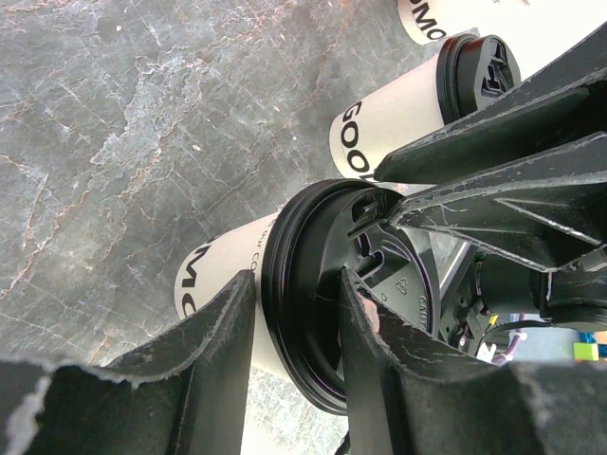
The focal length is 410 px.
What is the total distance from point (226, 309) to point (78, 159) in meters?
0.143

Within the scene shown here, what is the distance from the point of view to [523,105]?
14.5cm

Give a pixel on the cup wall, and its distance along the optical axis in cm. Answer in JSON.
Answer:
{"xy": [219, 270], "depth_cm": 17.4}

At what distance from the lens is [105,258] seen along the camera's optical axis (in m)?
0.203

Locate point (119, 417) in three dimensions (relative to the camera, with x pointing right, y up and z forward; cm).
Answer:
(-2.0, -2.0, 4.4)

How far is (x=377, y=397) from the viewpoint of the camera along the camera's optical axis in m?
0.070

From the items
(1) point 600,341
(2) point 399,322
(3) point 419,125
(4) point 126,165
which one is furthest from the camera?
(1) point 600,341

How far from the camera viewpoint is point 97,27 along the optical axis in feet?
0.699

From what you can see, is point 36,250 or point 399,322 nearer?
point 399,322

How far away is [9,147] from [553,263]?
0.242 m

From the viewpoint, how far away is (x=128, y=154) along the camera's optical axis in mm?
217

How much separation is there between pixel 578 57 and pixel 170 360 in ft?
0.526

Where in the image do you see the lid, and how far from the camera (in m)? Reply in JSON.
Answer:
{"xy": [314, 227], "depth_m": 0.140}

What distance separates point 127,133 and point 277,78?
121mm

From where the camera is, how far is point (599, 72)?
135 mm

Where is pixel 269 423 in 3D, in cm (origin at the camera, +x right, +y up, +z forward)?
(-2.1, -12.3, 25.7)

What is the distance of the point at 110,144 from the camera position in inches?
8.31

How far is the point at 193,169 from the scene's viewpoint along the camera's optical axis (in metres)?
0.241

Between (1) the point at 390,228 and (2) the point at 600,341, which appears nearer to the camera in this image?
(1) the point at 390,228
